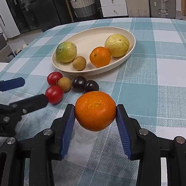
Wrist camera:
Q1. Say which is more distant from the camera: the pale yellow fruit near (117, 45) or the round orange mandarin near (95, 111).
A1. the pale yellow fruit

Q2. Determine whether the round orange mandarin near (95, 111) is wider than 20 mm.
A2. yes

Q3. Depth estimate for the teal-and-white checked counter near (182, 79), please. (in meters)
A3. 0.176 m

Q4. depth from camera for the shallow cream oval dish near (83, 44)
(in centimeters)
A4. 33.5 cm

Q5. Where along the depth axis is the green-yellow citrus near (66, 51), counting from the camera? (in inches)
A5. 10.3 in

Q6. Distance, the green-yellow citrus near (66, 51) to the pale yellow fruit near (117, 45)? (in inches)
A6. 4.3 in

